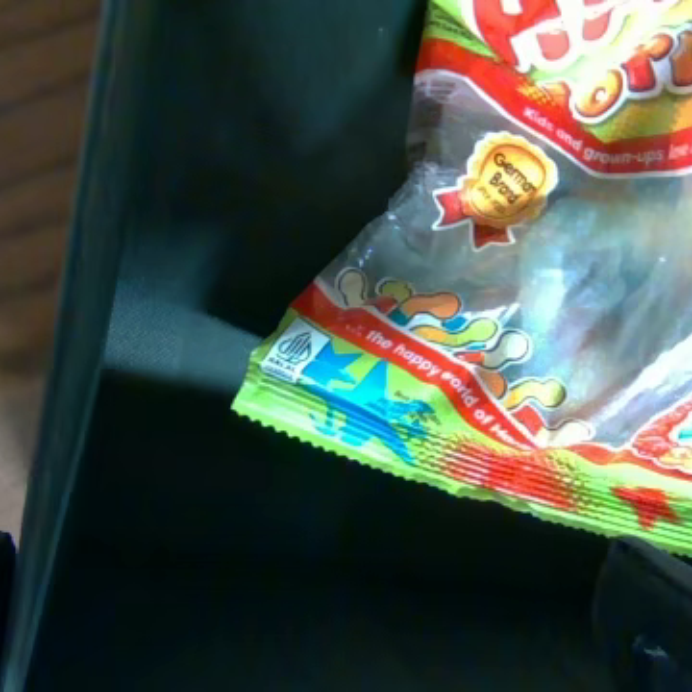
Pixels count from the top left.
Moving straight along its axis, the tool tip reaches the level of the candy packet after 0.064 metres.
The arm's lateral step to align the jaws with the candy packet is 0.051 metres to the right.
